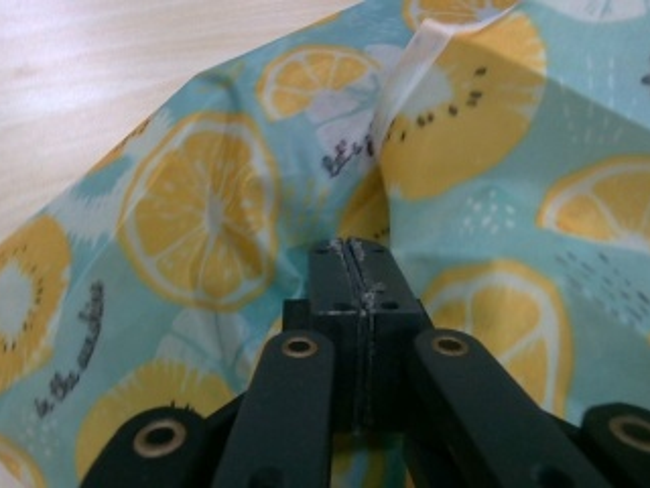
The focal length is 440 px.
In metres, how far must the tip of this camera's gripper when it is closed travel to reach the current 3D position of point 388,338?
0.037

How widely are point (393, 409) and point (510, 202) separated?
5.7cm

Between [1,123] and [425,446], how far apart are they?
0.224 metres

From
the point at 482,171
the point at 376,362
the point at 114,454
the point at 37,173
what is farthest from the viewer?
the point at 37,173

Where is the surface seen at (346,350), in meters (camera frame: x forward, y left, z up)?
(0.079, -0.004, -0.019)

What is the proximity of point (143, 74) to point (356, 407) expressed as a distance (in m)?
0.205

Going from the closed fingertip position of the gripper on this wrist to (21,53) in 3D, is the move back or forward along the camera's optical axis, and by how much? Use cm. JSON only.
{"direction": "forward", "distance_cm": 10.4}

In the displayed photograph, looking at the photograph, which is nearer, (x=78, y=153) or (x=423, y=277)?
(x=423, y=277)

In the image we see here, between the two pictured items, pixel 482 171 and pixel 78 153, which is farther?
pixel 78 153

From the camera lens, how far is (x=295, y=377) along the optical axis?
0.205ft

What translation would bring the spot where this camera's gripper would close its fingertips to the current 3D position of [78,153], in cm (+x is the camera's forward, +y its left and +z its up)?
(7.9, 11.6, 4.8)

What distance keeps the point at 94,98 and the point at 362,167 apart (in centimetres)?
15.3

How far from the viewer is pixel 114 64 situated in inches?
8.69

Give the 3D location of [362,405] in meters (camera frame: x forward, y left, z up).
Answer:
(0.082, -0.007, -0.030)

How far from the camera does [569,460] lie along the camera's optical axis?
4.8 centimetres

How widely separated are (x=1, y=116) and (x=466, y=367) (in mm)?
228

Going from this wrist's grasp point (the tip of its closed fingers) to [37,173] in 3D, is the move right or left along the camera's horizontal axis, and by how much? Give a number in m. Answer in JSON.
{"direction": "left", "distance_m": 0.130}

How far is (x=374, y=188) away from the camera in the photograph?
0.130 metres

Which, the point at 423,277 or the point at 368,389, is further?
the point at 423,277

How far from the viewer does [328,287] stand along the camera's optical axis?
86mm

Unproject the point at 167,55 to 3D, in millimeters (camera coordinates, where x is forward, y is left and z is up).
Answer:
(227, 83, 98)

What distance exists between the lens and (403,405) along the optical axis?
3.13 inches

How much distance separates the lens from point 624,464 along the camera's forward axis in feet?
0.172

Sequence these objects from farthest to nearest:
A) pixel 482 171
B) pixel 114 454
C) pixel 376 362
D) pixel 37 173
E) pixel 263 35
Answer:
pixel 263 35
pixel 37 173
pixel 482 171
pixel 376 362
pixel 114 454

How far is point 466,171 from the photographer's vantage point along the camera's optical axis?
0.105 metres

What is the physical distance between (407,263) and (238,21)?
0.200 m

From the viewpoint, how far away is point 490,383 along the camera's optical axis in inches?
2.42
